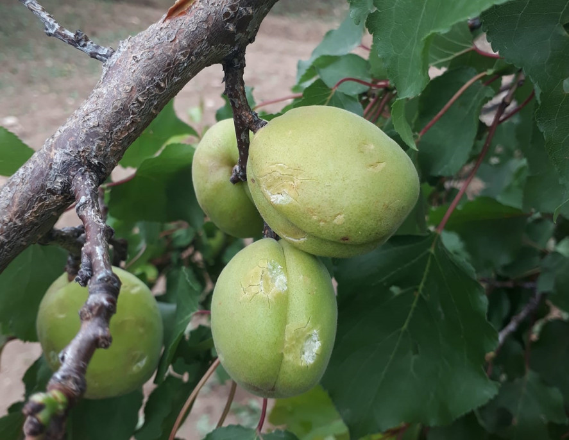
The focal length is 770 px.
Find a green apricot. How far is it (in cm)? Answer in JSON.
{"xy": [330, 180], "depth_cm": 18.4}
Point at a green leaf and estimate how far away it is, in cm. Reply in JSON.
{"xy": [183, 312], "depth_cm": 25.6}
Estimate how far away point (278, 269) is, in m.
0.196
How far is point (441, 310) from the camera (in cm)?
24.4
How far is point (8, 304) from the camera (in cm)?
26.4
